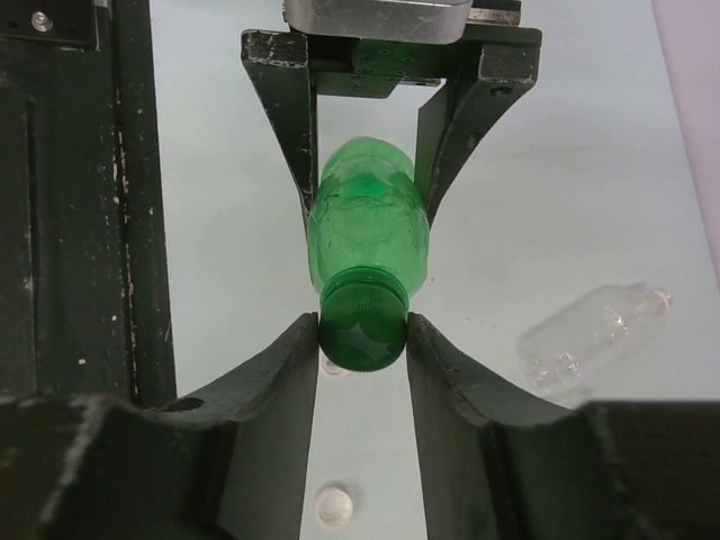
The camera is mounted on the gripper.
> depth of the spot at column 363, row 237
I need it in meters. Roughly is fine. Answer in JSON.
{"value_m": 0.17}
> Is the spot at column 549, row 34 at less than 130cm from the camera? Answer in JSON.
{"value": true}
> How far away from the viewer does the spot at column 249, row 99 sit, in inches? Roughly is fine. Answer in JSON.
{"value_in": 16}
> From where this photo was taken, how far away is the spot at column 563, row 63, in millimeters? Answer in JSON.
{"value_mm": 569}
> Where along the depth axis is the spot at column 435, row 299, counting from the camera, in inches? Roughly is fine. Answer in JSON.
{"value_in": 18}
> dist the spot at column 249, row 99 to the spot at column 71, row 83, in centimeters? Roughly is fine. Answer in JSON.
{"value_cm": 14}
